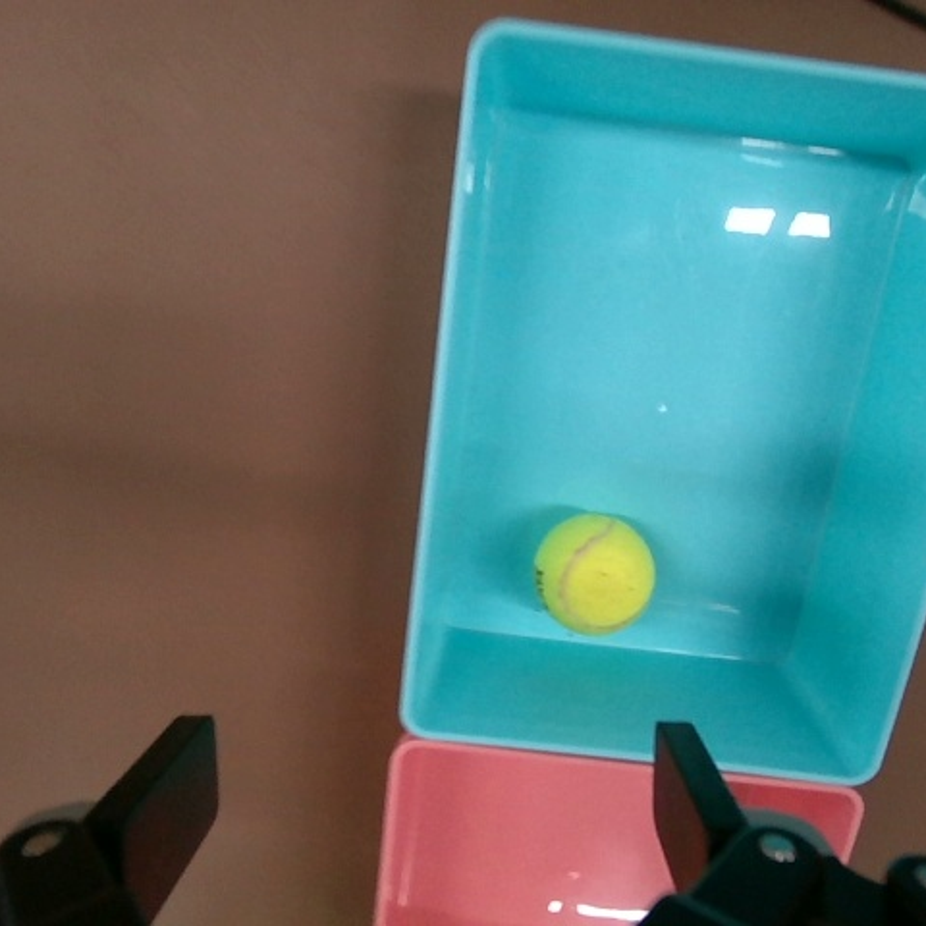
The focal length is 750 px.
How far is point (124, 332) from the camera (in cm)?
41.7
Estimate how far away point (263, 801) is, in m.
0.499
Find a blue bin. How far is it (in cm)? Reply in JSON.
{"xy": [737, 278], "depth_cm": 40.8}
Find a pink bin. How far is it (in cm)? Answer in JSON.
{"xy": [500, 838], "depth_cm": 50.4}
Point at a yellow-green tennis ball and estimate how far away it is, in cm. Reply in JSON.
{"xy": [595, 564], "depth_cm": 38.7}
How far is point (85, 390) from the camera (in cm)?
42.6
